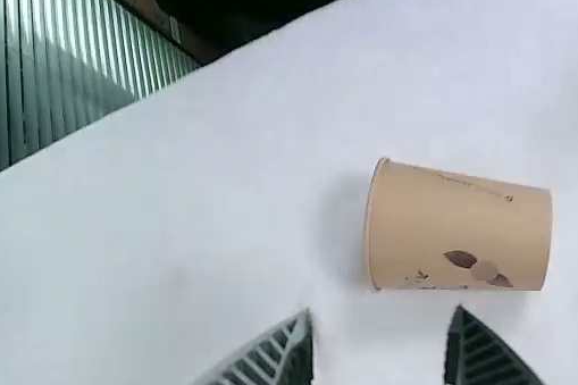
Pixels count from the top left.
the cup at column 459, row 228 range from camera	22.5 centimeters
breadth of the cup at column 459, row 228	5.4 centimeters
